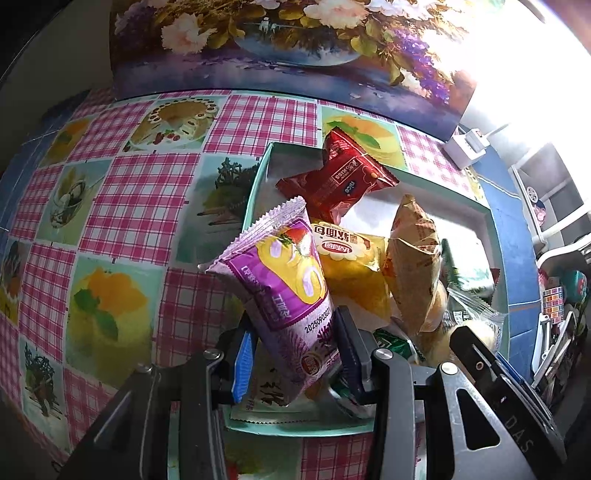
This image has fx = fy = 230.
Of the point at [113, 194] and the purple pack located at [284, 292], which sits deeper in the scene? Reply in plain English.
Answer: The point at [113, 194] is deeper.
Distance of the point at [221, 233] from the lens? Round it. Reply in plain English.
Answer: About 0.19 metres from the camera.
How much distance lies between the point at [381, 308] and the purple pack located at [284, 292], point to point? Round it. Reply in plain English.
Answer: approx 0.08 metres
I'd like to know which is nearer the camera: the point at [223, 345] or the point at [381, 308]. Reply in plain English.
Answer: The nearer one is the point at [223, 345].
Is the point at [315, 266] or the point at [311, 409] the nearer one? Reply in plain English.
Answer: The point at [315, 266], I think.
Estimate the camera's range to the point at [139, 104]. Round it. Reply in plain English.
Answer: That's 0.23 metres.
